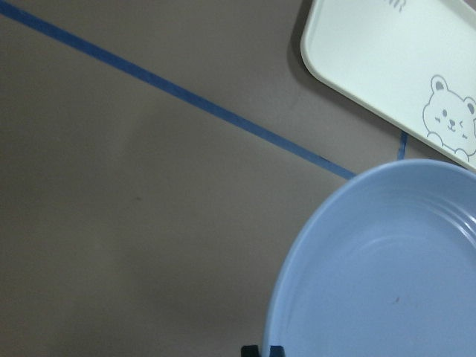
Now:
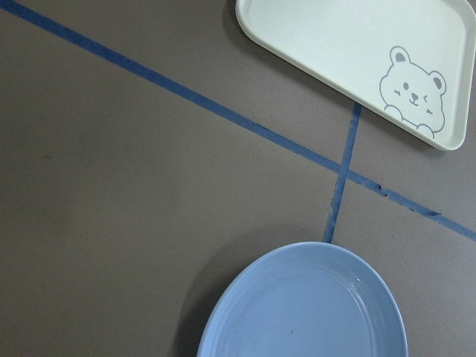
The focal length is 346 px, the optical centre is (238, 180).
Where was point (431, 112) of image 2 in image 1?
[466, 137]
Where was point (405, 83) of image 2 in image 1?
[444, 110]
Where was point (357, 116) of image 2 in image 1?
[404, 144]
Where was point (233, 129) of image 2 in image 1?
[298, 162]
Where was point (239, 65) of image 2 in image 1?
[302, 100]
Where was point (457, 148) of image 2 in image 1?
out of view
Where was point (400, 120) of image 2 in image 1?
[441, 146]
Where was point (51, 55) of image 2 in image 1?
[140, 98]
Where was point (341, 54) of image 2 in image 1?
[389, 85]
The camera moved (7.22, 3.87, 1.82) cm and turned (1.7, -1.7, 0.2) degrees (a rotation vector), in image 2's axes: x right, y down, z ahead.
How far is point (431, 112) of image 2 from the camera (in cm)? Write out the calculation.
In image 1: (466, 137)
Lens distortion: small
Corrected for the turn = (466, 137) rotated by (-1.7, 1.7, -0.2) degrees = (480, 146)
Parallax in x = 480 − 431 = 49 px
Pixels from centre = 480 − 238 = 242 px
Depth = (focal length × move right − pixels from centre × move ahead) ÷ parallax = (346 × 7.22 − 242 × 1.82) ÷ 49 = (2498.12 − 440.44) ÷ 49 = 2057.68 ÷ 49 = 42.0 cm
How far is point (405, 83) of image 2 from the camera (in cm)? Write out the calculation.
In image 1: (444, 110)
Lens distortion: small
Corrected for the turn = (444, 110) rotated by (-1.7, 1.7, -0.2) degrees = (457, 119)
Parallax in x = 457 − 405 = 52 px
Pixels from centre = 457 − 238 = 219 px
Depth = (focal length × move right − pixels from centre × move ahead) ÷ parallax = (346 × 7.22 − 219 × 1.82) ÷ 52 = (2498.12 − 398.58) ÷ 52 = 2099.54 ÷ 52 = 40.4 cm
